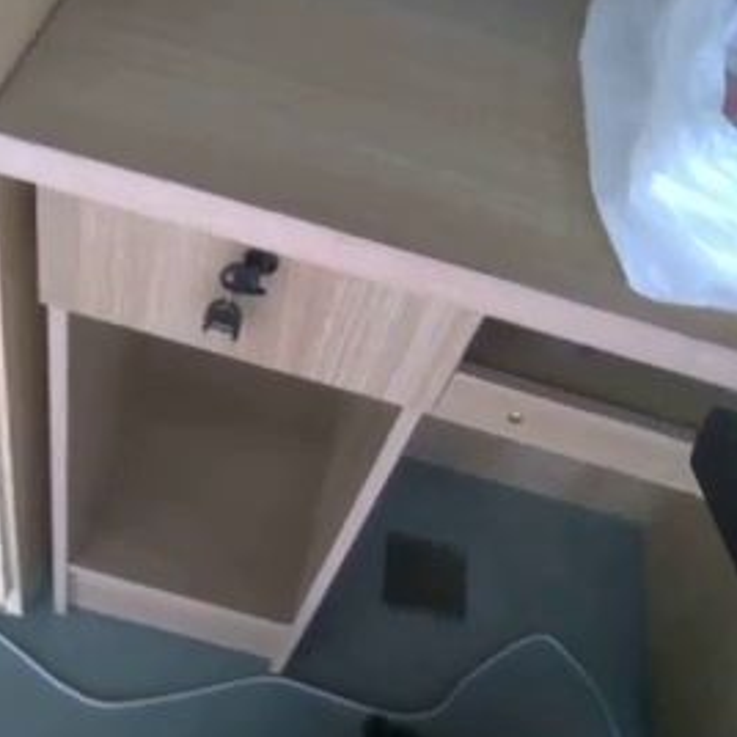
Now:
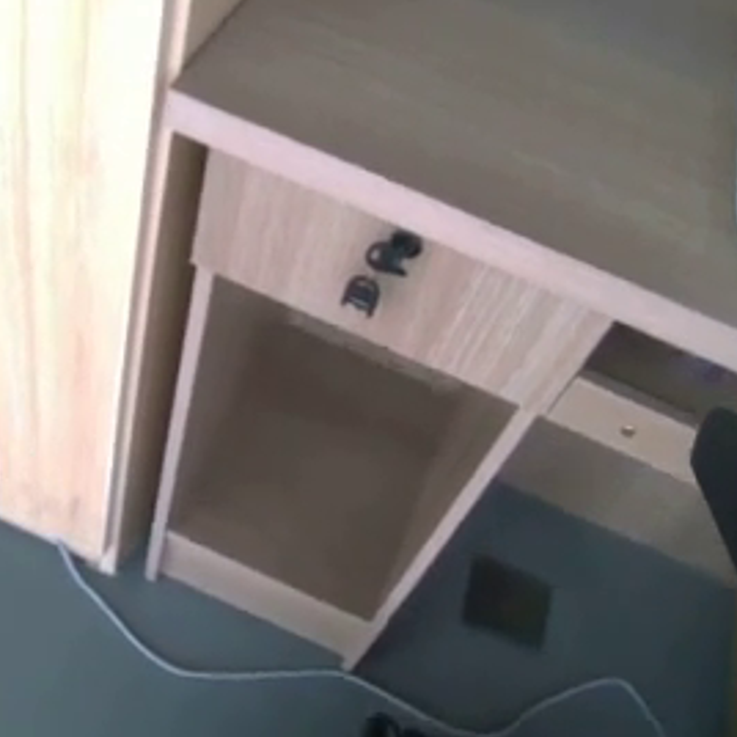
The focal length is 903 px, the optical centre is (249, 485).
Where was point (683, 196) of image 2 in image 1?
[537, 174]
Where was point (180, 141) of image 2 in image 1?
[3, 181]
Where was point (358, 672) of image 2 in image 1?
[288, 673]
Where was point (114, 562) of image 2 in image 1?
[19, 603]
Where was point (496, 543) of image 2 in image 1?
[403, 516]
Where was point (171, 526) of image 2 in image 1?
[73, 560]
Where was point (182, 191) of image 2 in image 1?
[16, 231]
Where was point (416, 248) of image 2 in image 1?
[272, 265]
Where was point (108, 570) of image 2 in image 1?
[15, 612]
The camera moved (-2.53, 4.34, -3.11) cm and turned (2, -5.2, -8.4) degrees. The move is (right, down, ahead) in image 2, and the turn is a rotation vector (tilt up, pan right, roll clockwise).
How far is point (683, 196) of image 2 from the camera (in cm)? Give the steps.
In image 1: (537, 174)
Lens distortion: small
Without the rotation = (537, 174) rotated by (-2, 5.2, 8.4) degrees = (668, 251)
Shift in y = 251 - 196 = 55 px
Pixels from centre = 251 - 485 = -234 px
Depth = (focal length * move down - pixels from centre * move ahead) / shift = (903 * 4.34 - (-234) * (-3.11)) / 55 = (3919.02 - 727.74) / 55 = 3191.28 / 55 = 58.0 cm
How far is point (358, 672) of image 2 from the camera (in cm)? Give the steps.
In image 1: (288, 673)
Lens distortion: small
Without the rotation = (288, 673) rotated by (-2, 5.2, 8.4) degrees = (340, 717)
Shift in y = 717 - 672 = 45 px
Pixels from centre = 717 - 485 = 232 px
Depth = (focal length * move down - pixels from centre * move ahead) / shift = (903 * 4.34 - 232 * (-3.11)) / 45 = (3919.02 - (-721.52)) / 45 = 4640.54 / 45 = 103.1 cm
